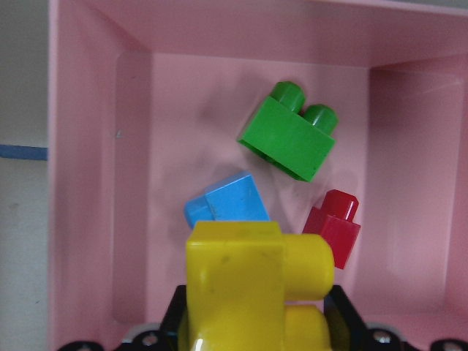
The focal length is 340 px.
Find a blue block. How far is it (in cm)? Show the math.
Pixel: (232, 199)
Edge pixels: (188, 223), (259, 194)
Apparent size = √((259 − 188)² + (223 − 194)²) = 77 px
Actual size ≈ 5.7 cm
Distance = focal length × actual size ÷ apparent size = 340 × 5.7 ÷ 77 = 25.2 cm
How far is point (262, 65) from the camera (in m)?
0.281
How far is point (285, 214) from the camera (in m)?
0.293
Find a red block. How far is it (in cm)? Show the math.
Pixel: (330, 221)
Edge pixels: (309, 217), (356, 236)
Apparent size = √((356 − 309)² + (236 − 217)²) = 51 px
Actual size ≈ 4.1 cm
Distance = focal length × actual size ÷ apparent size = 340 × 4.1 ÷ 51 = 27.3 cm
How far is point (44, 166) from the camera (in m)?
0.266
